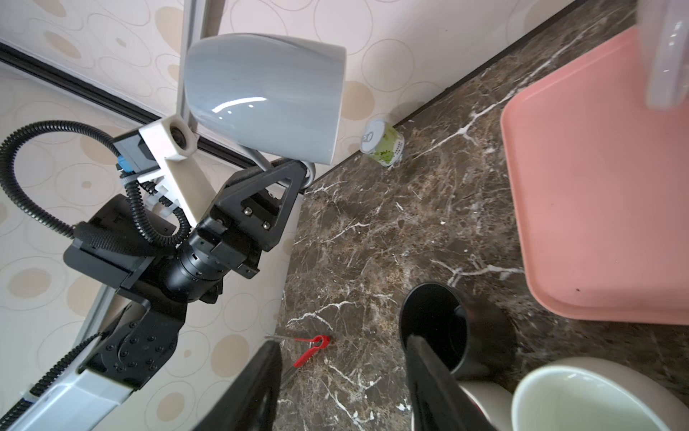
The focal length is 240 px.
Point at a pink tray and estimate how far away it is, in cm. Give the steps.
Location: (596, 153)
Edge pixels: (595, 48), (595, 319)
Apparent span = 319 - 48 = 271 px
Real span ≈ 27.4 cm
Distance = focal length × real span / apparent span = 240 × 27.4 / 271 = 24.3 cm
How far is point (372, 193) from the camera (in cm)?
54.7
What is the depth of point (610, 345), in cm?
20.3
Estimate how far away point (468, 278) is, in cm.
31.7
